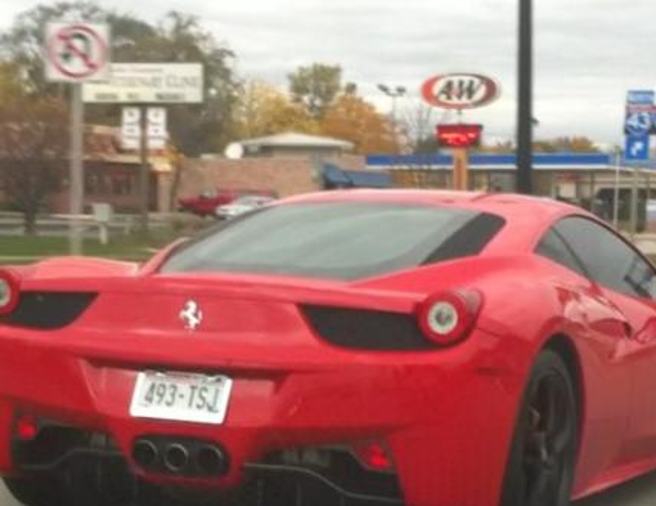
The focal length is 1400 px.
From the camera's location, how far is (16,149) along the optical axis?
142 ft

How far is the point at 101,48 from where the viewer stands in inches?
549

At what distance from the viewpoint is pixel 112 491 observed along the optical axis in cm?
529

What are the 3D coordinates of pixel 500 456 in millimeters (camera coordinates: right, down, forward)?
(598, 704, 4846)

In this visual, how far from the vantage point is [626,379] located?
19.4 ft

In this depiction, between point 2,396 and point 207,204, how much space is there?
200ft

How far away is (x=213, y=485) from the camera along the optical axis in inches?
188

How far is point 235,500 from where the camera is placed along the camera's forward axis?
493 cm

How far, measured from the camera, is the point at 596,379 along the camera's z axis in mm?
5593

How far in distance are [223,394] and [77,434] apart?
67cm

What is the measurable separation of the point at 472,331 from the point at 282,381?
26.3 inches

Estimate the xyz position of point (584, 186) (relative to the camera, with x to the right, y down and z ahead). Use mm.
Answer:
(13287, -3451, 72433)

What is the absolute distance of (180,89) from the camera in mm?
34776

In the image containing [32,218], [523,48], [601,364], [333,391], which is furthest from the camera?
[32,218]

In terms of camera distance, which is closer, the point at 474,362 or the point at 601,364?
the point at 474,362

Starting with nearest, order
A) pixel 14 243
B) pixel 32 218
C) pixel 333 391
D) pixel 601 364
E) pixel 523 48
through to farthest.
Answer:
pixel 333 391
pixel 601 364
pixel 523 48
pixel 14 243
pixel 32 218

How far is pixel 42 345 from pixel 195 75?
30.4 metres

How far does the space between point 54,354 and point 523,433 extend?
5.57 ft

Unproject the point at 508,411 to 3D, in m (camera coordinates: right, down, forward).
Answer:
(0.62, 0.55, 4.85)

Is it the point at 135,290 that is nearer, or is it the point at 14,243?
the point at 135,290

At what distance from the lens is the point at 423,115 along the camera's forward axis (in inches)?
2071

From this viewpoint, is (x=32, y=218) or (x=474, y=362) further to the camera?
(x=32, y=218)

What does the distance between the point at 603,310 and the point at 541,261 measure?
1.26 feet
